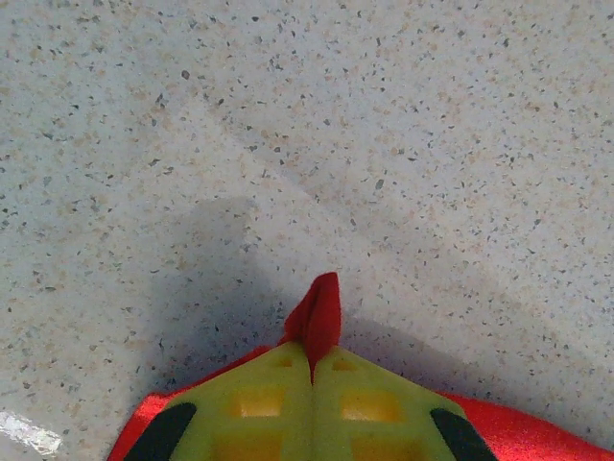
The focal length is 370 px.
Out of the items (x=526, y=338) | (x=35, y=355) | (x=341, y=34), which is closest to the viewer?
(x=35, y=355)

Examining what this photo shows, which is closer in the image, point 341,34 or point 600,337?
point 341,34

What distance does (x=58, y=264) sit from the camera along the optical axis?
0.480 feet

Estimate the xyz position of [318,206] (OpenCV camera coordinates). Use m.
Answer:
(0.005, -0.011, 0.171)

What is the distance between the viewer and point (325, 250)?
17.3cm

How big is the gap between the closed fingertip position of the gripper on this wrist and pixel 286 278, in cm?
7.7

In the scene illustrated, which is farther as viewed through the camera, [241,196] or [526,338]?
[526,338]

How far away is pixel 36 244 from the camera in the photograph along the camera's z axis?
0.145m

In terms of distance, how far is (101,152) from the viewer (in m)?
0.149

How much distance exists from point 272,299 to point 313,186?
0.176ft

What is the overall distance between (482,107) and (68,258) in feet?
0.672

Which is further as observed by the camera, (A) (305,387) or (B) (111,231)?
(B) (111,231)

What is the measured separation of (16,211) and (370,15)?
174mm

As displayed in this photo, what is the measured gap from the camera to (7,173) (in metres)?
0.142

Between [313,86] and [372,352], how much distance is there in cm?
12.8

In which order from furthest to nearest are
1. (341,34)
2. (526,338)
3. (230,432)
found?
1. (526,338)
2. (341,34)
3. (230,432)

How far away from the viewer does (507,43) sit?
7.68 inches

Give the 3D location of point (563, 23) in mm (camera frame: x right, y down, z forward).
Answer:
(141, -114, 204)

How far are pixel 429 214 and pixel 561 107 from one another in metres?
0.102

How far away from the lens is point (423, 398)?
0.217 feet

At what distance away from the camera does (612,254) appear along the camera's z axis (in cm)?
21.4

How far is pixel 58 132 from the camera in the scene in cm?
14.6

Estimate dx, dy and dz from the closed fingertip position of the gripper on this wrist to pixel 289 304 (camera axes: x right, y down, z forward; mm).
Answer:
(-9, 0, 76)

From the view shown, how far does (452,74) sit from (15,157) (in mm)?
197

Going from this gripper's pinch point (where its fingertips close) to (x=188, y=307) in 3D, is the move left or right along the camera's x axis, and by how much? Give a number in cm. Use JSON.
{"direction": "left", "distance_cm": 5.2}

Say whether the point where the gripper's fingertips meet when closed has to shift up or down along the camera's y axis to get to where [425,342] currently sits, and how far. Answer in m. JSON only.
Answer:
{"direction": "down", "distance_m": 0.022}

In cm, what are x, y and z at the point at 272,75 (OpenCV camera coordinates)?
(-1.5, -6.9, 16.6)
